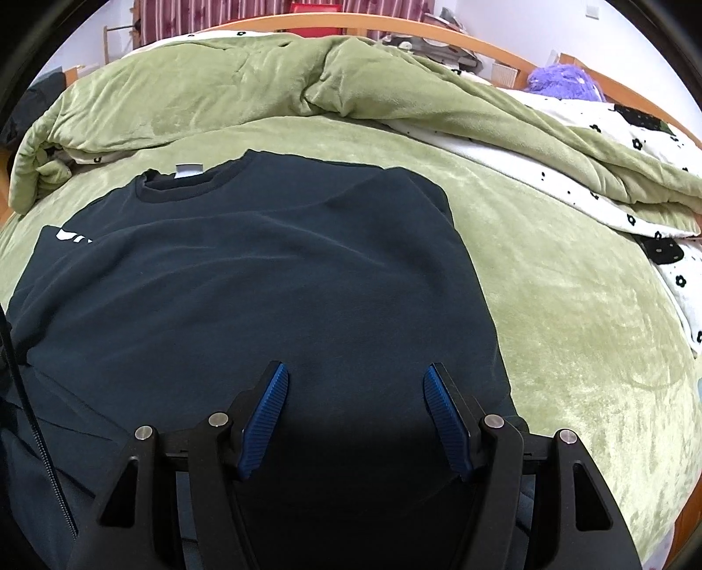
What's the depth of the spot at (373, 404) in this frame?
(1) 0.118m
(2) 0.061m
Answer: 1
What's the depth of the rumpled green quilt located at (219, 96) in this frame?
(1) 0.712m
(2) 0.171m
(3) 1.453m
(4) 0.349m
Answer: 4
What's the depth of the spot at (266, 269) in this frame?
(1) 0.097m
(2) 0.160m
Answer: 2
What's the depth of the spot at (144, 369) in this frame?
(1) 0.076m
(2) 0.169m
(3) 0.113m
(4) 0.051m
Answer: 3
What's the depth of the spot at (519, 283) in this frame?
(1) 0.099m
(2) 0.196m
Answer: 2
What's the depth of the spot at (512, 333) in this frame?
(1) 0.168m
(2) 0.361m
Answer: 1
